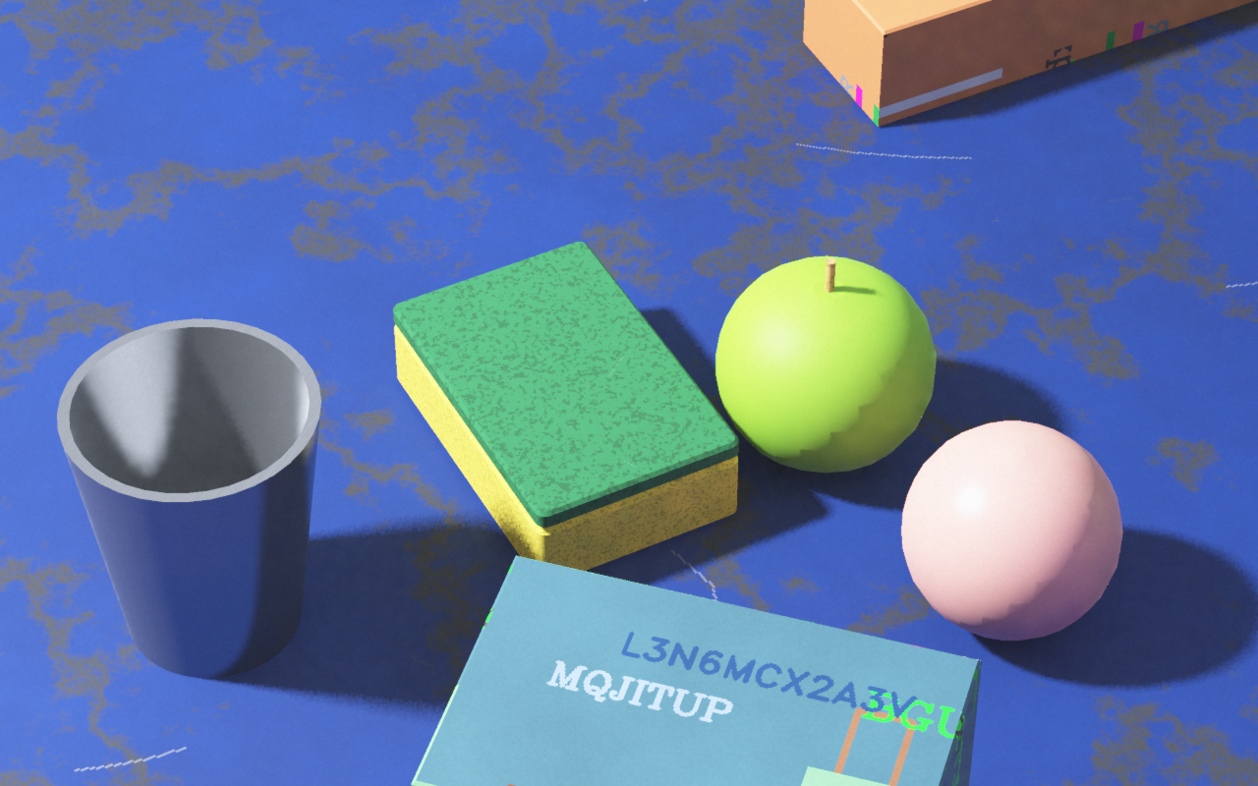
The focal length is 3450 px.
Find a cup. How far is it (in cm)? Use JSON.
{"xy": [190, 435], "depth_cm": 89.8}
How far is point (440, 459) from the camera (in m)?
0.95
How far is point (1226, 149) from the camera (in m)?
1.05
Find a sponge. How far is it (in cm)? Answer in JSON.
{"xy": [566, 410], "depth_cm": 92.3}
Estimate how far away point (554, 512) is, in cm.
89.7
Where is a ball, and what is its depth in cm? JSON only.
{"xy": [1011, 531], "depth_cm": 86.3}
